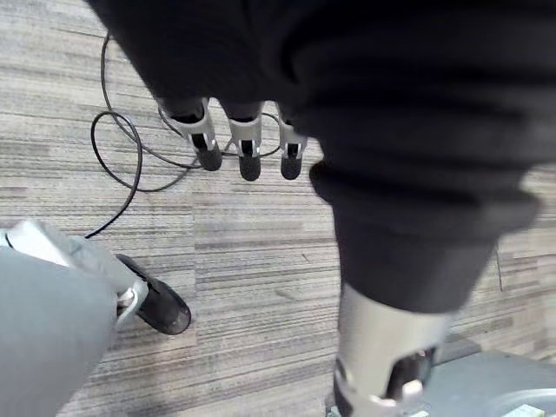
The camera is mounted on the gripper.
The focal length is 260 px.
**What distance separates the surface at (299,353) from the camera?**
575 mm

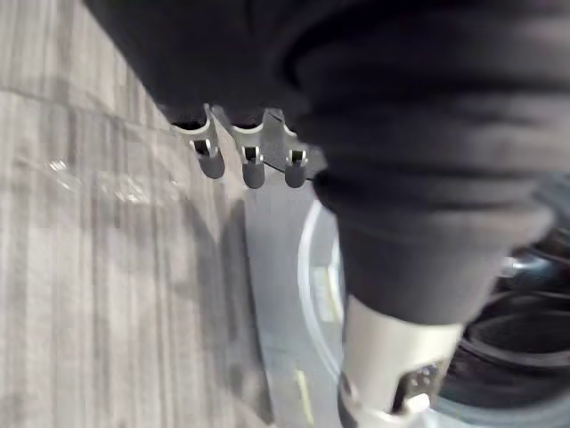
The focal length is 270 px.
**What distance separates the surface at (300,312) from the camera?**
512 mm

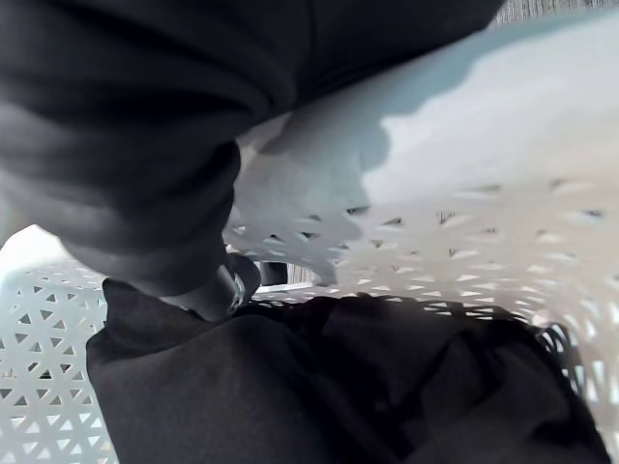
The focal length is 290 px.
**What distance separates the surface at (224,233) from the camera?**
100 mm

